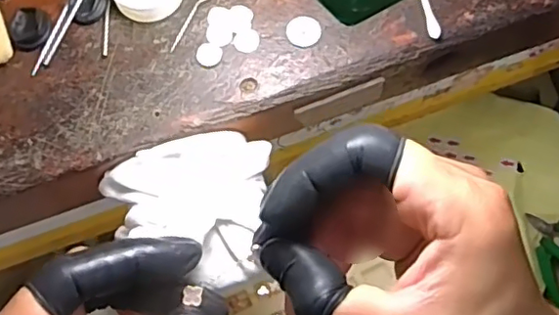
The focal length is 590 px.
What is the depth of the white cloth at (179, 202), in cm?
25.1
